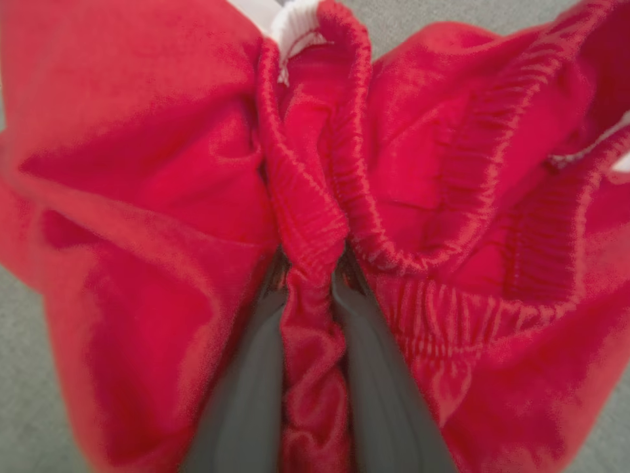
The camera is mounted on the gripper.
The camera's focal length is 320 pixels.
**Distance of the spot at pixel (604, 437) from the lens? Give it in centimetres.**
9.9cm

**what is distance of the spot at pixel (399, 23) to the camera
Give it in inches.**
5.2in

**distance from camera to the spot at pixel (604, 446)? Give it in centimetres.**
9.8cm

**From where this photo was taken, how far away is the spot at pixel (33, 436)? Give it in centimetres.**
9.9cm

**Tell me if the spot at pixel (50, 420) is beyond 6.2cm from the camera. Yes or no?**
Yes

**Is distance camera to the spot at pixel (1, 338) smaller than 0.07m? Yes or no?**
No

